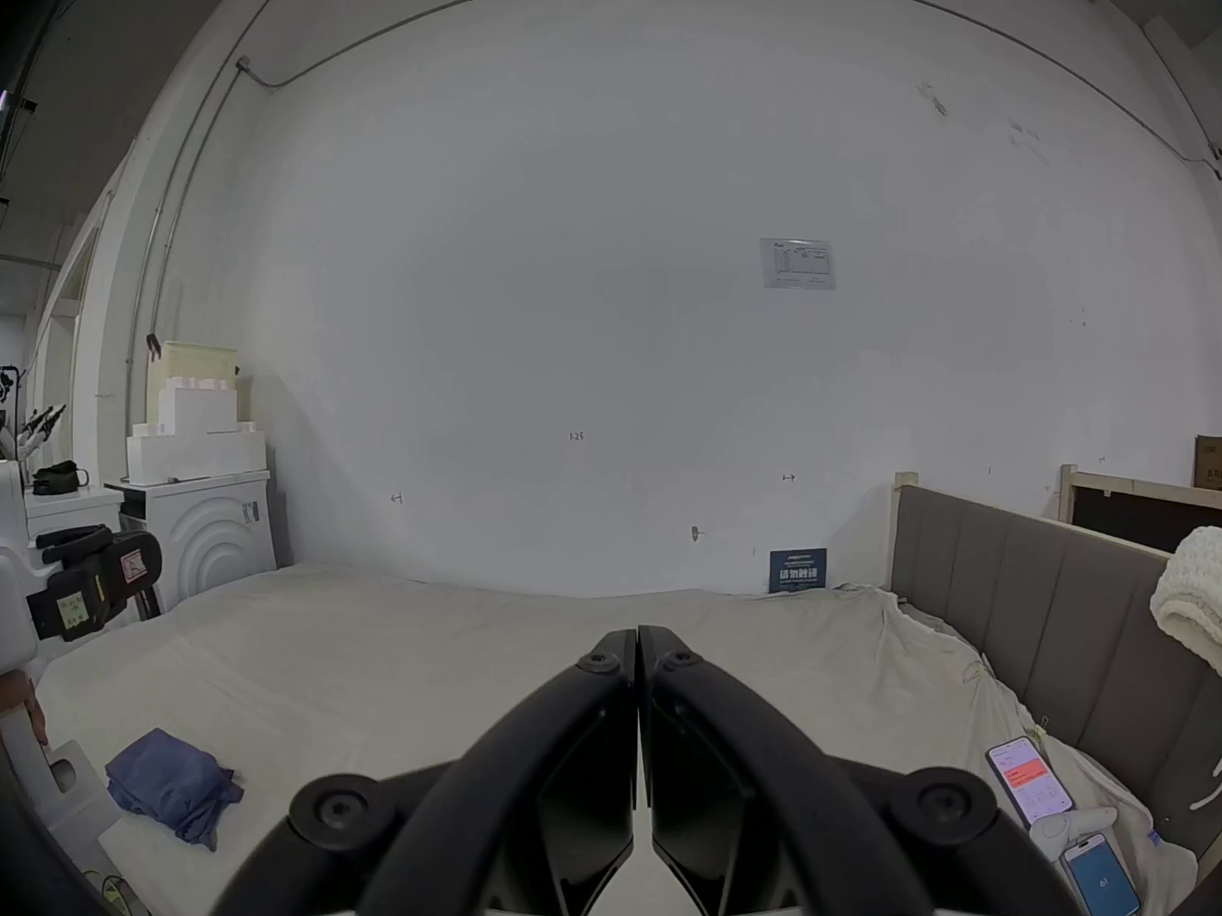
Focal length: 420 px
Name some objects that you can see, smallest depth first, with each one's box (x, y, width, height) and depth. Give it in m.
white paper sign: [760, 239, 75, 51], 1.150 m
dark blue card: [769, 548, 58, 45], 1.184 m

